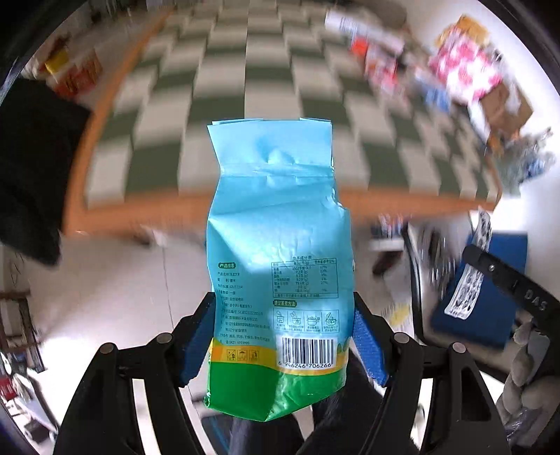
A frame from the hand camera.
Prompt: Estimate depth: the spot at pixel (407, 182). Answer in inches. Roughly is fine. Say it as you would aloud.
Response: Ten inches.

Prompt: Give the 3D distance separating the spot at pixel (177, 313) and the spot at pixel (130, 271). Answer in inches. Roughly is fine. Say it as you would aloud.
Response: Twelve inches.

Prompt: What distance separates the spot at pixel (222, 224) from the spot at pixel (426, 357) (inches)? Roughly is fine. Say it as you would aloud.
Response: Five inches.

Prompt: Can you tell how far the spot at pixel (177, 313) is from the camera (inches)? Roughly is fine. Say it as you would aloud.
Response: Thirty-three inches.

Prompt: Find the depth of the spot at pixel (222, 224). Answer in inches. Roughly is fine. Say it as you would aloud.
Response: Five inches.

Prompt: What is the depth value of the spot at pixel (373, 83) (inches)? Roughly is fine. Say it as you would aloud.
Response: Eleven inches.

